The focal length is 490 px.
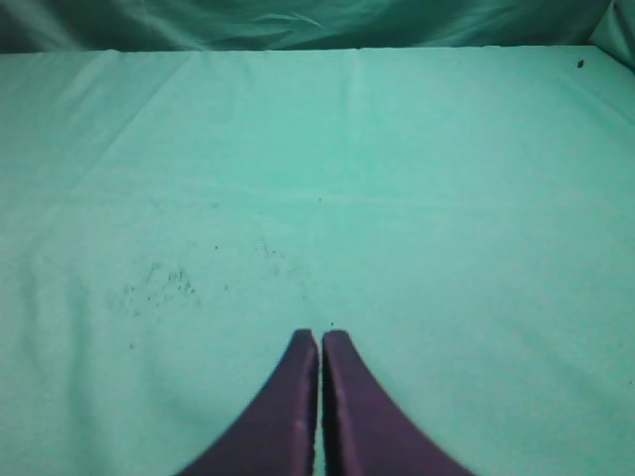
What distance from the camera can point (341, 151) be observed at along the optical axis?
0.452 m

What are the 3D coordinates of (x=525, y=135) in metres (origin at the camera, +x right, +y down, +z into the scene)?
(0.186, -0.077, 0.444)

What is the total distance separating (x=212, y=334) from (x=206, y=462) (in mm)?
239

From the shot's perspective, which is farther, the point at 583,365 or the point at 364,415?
the point at 583,365

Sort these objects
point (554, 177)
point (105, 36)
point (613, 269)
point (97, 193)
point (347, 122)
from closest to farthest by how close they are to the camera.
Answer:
point (613, 269) → point (554, 177) → point (97, 193) → point (347, 122) → point (105, 36)

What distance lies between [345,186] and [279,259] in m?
0.098

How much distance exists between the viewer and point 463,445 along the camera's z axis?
23.2 centimetres

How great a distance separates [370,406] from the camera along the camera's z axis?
8.2 centimetres

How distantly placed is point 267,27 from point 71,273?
46.8 cm

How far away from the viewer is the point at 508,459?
22.6 centimetres

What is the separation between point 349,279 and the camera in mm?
323

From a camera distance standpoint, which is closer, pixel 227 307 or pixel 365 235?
pixel 227 307

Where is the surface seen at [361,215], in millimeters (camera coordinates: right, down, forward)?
(32, -4, 375)

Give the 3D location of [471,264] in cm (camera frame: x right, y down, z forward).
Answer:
(10.1, 2.9, 32.5)

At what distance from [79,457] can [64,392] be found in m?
0.043

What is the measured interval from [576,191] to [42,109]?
0.570m

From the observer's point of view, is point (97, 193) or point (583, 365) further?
point (97, 193)

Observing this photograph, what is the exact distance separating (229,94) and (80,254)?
281mm

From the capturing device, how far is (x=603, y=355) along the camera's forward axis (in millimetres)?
263

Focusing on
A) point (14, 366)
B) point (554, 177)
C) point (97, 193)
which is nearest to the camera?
point (14, 366)

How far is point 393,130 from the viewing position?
47.4cm

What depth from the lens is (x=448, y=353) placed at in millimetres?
272

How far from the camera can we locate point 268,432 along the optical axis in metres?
0.073
